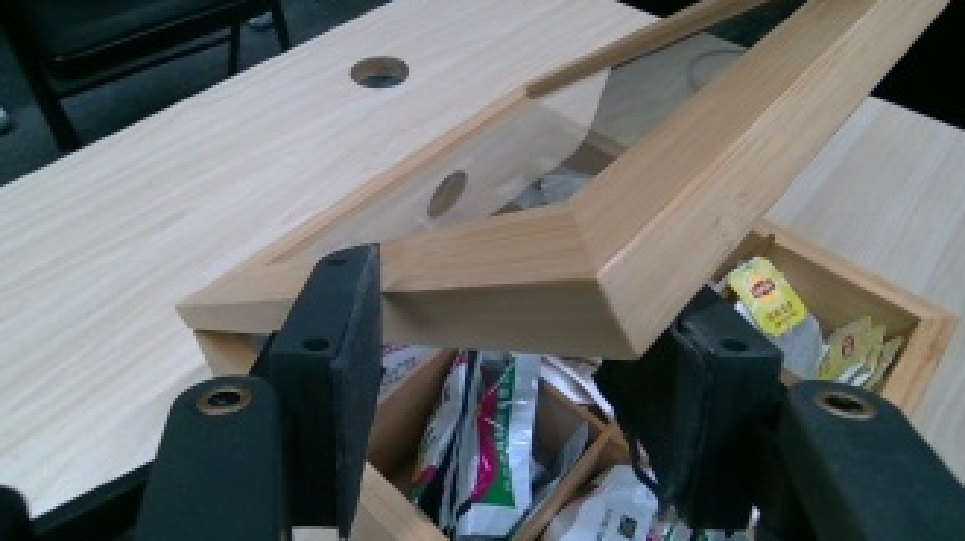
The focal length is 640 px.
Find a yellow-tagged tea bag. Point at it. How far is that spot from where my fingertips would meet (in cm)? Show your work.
Where the fingertips would meet: at (498, 308), depth ≈ 11.4 cm
Yellow-tagged tea bag: at (761, 288), depth ≈ 27.3 cm
Ahead = object depth - fingertip depth = 27.3 - 11.4 = 15.9 cm
Right of the fingertips ≈ 12.7 cm
Down from the fingertips ≈ 0.2 cm
Distance = √(ahead² + right² + down²) = √(15.9² + 12.7² + 0.2²) = 20.4 cm
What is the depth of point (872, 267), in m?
0.385
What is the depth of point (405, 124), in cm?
47.9
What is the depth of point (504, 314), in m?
0.091
